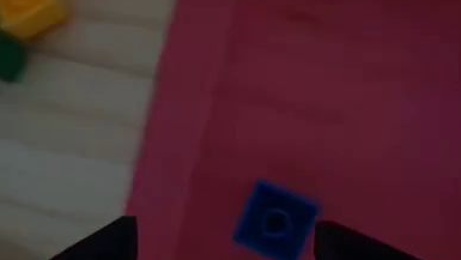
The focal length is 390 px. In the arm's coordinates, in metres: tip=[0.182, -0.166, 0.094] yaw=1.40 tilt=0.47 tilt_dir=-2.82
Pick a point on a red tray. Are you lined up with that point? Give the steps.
Red tray: at (382, 90)
Where the gripper would land: (255, 212)
Gap right in the picture ≈ 0.063 m
Gap up in the picture ≈ 0.063 m
Picture right, in the arm's axes = (cos(yaw), sin(yaw)) = (cos(1.40), sin(1.40)) = (0.170, 0.985)
Picture up, in the arm's axes = (-sin(yaw), cos(yaw)) = (-0.985, 0.170)
Move = gap right * picture right + gap up * picture up = 0.063 * (0.170, 0.985) + 0.063 * (-0.985, 0.170) = (-0.051, 0.073) m
Goal = tip + move = (0.182, -0.166) + (-0.051, 0.073) = (0.131, -0.093) m
Distance to move = sqrt((-0.051)^2 + 0.073^2) = 0.089 m
Lined up (within 0.02 m)? 0.089 >= 0.02, so no
